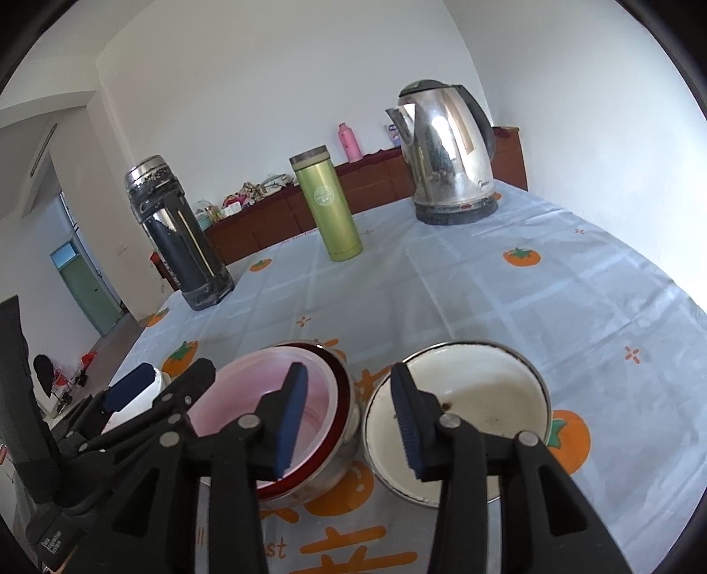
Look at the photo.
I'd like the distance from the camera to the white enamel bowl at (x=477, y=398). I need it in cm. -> 16.9
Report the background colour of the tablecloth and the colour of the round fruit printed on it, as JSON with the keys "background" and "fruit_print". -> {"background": "light grey-blue", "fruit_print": "orange"}
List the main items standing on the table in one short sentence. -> There is a metal kettle, a green tumbler, a dark flask and some bowls on the table.
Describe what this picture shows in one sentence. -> A black gripper reaches over a table with a patterned cloth, where bowls sit in front of a kettle, a green tumbler and a dark flask in a white-walled room.
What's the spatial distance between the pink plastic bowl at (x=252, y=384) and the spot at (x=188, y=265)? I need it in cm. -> 36.8
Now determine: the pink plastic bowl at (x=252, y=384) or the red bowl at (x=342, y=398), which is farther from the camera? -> pink plastic bowl
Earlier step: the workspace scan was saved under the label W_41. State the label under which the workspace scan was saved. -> The workspace scan was saved under the label W_41.
